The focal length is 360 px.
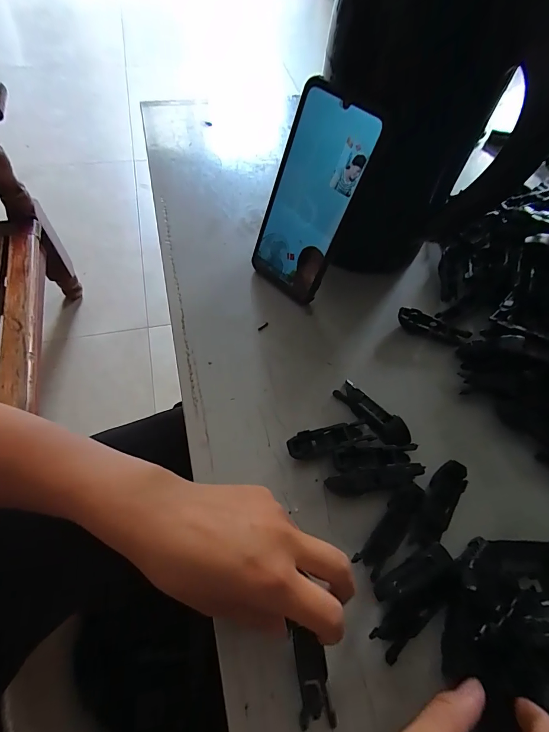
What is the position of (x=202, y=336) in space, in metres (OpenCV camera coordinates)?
(-0.068, -0.028, 0.342)

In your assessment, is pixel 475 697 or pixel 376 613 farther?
pixel 376 613

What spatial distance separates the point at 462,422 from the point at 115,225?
128.4 cm

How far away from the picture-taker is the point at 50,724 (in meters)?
0.380

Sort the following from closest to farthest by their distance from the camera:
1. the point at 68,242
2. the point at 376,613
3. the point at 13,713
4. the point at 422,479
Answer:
the point at 376,613, the point at 422,479, the point at 13,713, the point at 68,242

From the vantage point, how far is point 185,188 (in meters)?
0.458

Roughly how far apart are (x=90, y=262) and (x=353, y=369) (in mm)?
1108

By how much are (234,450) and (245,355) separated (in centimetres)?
9.0

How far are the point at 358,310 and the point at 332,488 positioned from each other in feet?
0.579

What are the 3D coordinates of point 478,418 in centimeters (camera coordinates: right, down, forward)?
(17.8, 4.6, 31.7)

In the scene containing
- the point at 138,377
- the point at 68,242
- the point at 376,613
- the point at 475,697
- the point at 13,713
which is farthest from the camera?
the point at 68,242

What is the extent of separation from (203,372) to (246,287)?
11.0 cm

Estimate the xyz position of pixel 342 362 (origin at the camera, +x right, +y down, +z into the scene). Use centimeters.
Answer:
(6.3, -0.3, 33.8)

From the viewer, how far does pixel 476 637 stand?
223 millimetres

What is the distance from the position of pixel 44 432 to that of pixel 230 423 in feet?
0.428

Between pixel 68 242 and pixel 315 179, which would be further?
pixel 68 242

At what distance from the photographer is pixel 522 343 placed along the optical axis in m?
0.319

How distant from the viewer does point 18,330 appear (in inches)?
25.12

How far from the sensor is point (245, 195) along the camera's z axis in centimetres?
45.0

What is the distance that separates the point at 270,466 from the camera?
285 millimetres

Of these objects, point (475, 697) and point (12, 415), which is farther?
point (12, 415)

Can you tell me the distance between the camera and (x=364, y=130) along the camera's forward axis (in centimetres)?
26.0

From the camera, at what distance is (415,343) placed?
35.5 cm
